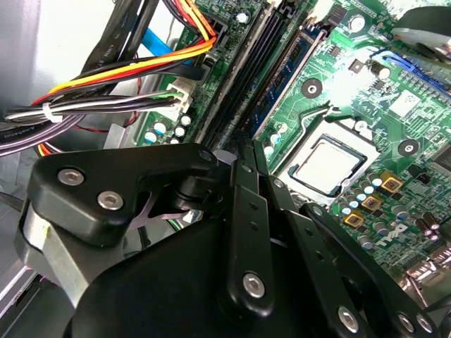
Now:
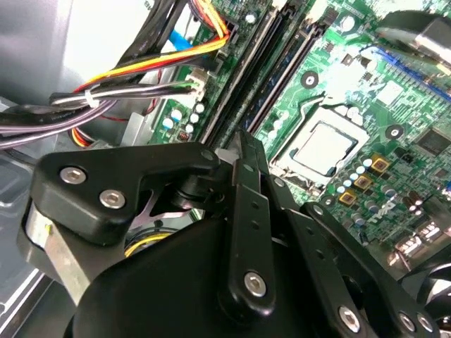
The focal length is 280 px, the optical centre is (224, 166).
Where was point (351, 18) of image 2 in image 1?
[361, 17]
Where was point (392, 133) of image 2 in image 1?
[406, 149]
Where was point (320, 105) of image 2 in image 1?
[323, 118]
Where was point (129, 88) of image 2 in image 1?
[98, 100]
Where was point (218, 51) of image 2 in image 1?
[206, 56]
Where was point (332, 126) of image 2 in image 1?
[338, 140]
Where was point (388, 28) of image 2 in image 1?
[408, 29]
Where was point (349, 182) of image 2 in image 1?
[355, 203]
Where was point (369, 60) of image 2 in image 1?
[382, 67]
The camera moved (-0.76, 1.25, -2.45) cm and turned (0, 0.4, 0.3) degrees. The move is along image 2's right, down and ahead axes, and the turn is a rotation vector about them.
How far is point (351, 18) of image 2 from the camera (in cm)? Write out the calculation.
Same point in image 1: (361, 17)
Lens distortion: small
Corrected for the turn = (361, 17) rotated by (0, -0.4, -0.3) degrees = (358, 17)
Disparity in x = 358 - 351 = 7 px, too small to triangulate
Estimated depth ≈ 16.7 cm
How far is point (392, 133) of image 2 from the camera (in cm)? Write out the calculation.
Same point in image 1: (406, 149)
Lens distortion: small
Corrected for the turn = (406, 149) rotated by (0, -0.4, -0.3) degrees = (403, 148)
Disparity in y = 148 - 133 = 15 px
Pixels from centre = 148 - 166 = -18 px
Depth = (focal length × move down - pixels from centre × move ahead) / disparity = (280 × 1.25 - (-18) × (-2.45)) / 15 = (350 - 44.1) / 15 = 305.9 / 15 = 20.4 cm
